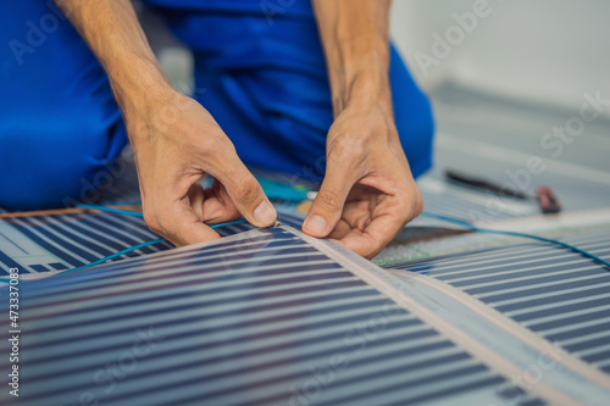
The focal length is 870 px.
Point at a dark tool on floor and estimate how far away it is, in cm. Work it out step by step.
Location: (506, 192)
Endpoints: (445, 174), (560, 204)
Span in the image = sqrt((560 - 445)^2 + (204 - 174)^2) = 119 px
Real span ≈ 16.0 cm
Distance = focal length * real span / span in the image = 870 * 16.0 / 119 = 117.0 cm
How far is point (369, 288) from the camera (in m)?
0.689
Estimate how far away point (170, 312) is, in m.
0.646
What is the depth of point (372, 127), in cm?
84.9
